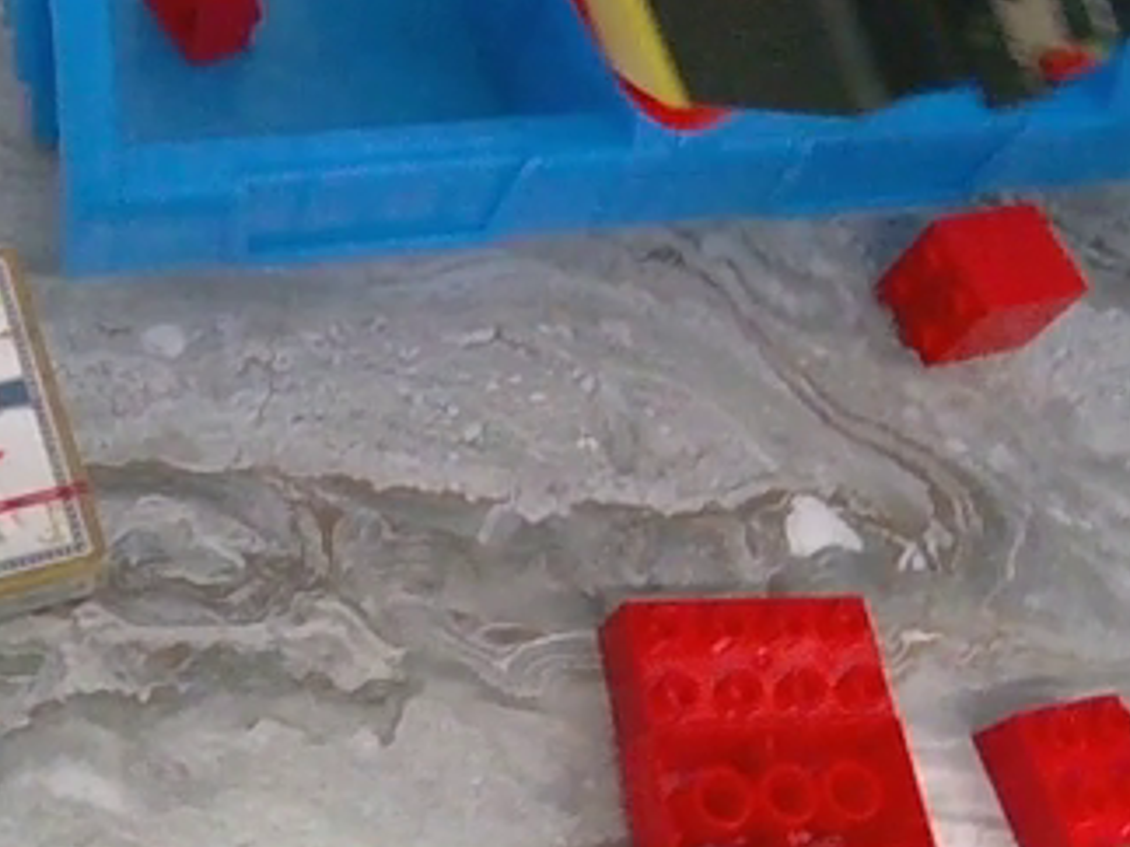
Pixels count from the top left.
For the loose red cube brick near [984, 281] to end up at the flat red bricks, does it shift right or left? Left
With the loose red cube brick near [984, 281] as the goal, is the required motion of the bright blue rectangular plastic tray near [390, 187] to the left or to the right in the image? Right
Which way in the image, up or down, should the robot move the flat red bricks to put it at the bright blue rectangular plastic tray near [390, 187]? Up
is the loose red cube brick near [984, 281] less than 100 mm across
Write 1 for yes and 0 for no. 1
